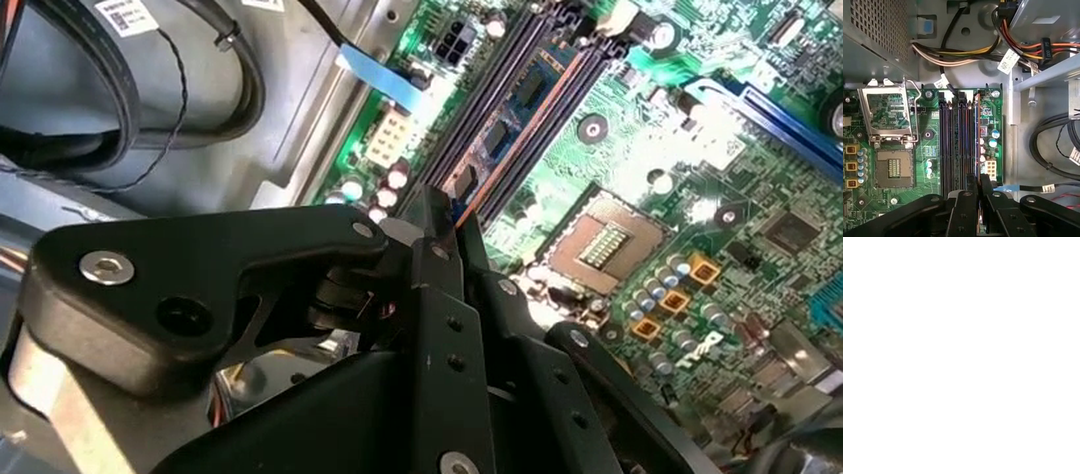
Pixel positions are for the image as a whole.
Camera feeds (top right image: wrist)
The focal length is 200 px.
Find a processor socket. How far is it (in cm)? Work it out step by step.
Position in the image: (893, 169)
Edges: (876, 169), (913, 169)
Apparent span = 913 - 876 = 37 px
True span ≈ 4.0 cm
Depth = focal length · true span / apparent span = 200 · 4.0 / 37 = 21.6 cm
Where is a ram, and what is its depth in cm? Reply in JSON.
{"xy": [976, 141], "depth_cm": 20.9}
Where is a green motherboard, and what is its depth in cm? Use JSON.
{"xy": [898, 196], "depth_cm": 21.9}
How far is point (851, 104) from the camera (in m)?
0.21
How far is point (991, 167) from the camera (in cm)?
20.8
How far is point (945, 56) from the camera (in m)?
0.21
